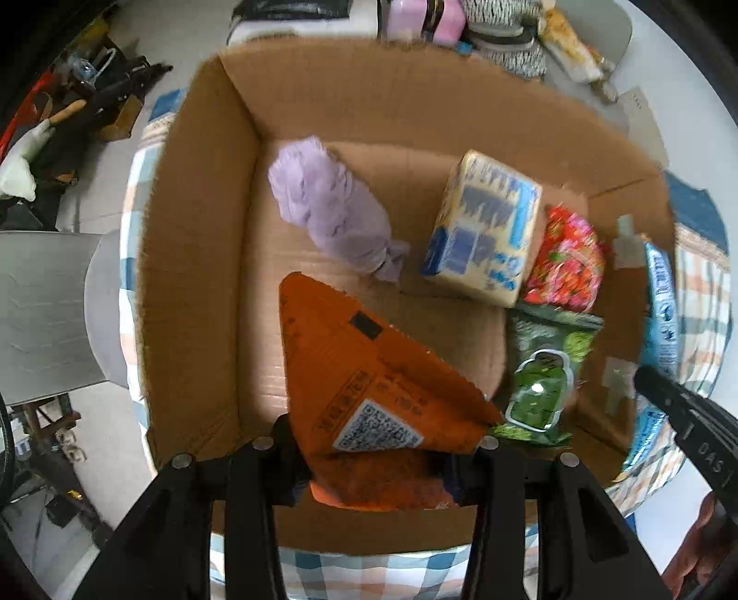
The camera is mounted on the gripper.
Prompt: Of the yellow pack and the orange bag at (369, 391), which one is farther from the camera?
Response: The yellow pack is further away.

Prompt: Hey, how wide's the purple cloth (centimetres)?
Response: Something like 4.7 cm.

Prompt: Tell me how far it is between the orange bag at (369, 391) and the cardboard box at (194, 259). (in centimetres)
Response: Looks like 12.4 cm.

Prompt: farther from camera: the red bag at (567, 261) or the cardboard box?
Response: The red bag is the more distant one.

